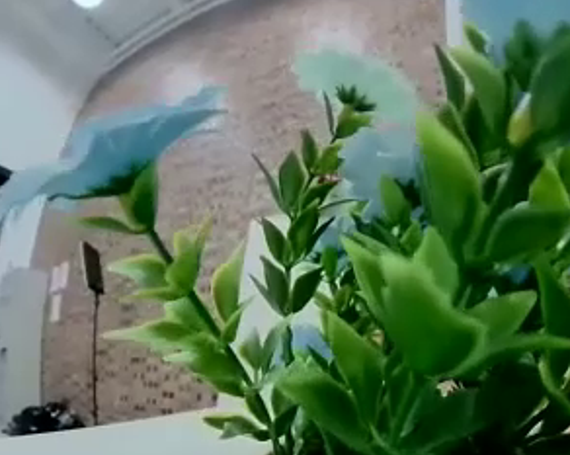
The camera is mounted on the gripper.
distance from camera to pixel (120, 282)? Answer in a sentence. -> The depth is 2.60 m.
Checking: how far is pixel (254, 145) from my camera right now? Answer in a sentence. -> I'd estimate 2.43 m.
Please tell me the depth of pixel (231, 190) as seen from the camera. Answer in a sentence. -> It's about 2.34 m away.
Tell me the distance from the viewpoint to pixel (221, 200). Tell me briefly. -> Close to 2.35 m.
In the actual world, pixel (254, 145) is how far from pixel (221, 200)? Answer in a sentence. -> I'd say 0.48 m.
